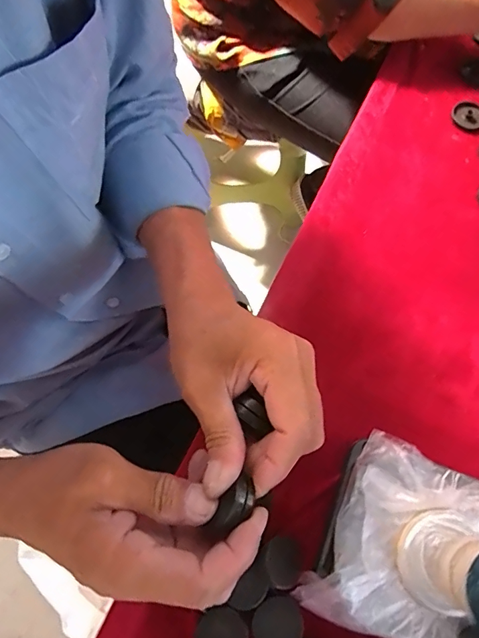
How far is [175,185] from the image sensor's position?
34.0 centimetres

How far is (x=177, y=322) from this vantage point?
0.873 ft

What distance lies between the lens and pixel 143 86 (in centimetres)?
31.9

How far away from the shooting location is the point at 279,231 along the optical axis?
1.22 m

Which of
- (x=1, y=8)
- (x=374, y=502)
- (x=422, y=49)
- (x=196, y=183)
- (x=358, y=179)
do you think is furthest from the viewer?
(x=422, y=49)

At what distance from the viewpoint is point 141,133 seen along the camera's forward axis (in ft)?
1.09

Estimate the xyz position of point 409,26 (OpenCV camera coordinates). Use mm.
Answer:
(166, -286, 417)

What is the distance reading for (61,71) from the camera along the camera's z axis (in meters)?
0.22

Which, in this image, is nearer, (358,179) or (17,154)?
(17,154)

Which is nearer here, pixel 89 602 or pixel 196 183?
pixel 196 183

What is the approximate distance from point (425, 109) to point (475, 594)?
0.42 m

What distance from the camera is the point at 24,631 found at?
0.96 m

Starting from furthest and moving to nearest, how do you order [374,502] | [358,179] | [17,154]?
[358,179]
[374,502]
[17,154]

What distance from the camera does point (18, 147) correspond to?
235 millimetres

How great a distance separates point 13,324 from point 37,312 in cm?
1.9

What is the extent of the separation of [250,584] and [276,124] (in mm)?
624

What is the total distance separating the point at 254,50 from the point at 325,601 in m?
0.65

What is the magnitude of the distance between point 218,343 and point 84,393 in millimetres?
250

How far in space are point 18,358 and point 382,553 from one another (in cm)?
30.3

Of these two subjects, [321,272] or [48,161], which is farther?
[321,272]

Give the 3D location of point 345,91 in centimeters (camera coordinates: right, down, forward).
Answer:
(14.5, -31.2, 58.8)

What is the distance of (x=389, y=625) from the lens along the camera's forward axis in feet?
0.87

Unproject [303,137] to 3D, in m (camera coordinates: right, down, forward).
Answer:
(0.100, -0.282, 0.670)
